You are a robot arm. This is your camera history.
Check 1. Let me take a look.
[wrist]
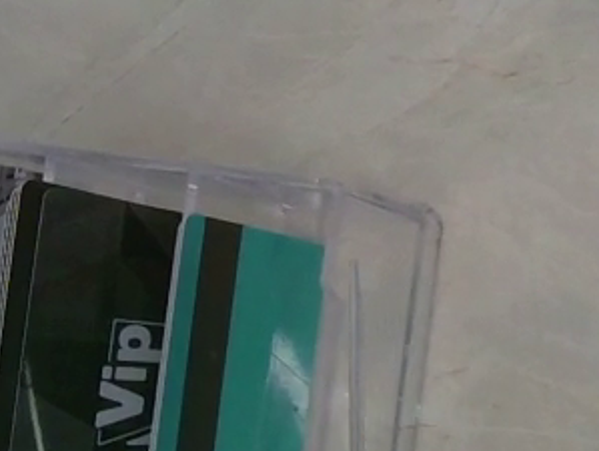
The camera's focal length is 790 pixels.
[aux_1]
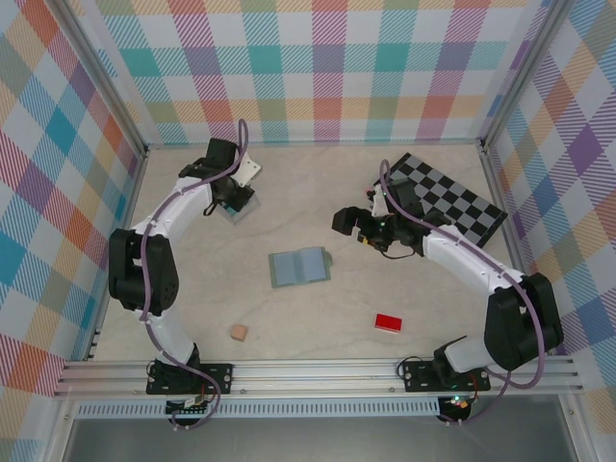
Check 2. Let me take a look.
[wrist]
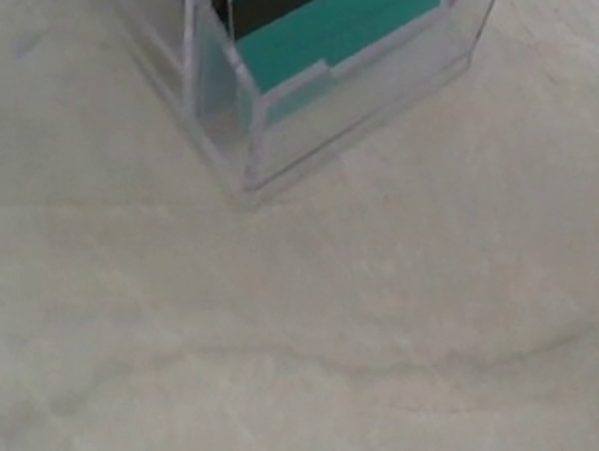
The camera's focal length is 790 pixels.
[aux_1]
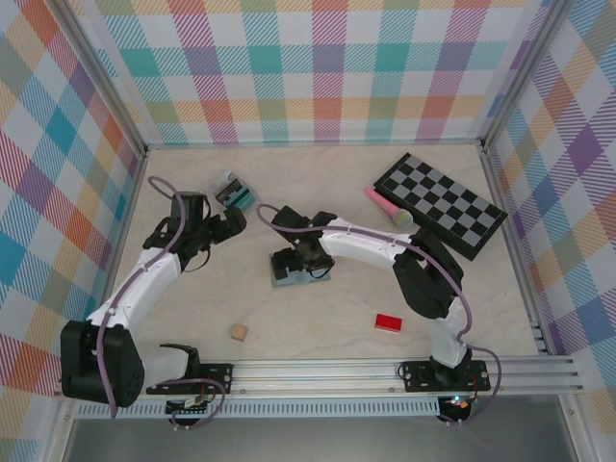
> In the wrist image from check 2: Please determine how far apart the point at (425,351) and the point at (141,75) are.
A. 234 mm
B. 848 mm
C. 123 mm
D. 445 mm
C. 123 mm
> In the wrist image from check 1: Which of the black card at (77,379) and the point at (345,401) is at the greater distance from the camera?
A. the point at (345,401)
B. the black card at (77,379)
A. the point at (345,401)
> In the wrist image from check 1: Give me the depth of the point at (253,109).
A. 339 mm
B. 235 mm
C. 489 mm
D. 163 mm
B. 235 mm
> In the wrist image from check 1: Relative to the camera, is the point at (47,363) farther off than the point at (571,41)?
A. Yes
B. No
B. No
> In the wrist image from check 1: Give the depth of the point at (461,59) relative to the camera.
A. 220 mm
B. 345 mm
A. 220 mm
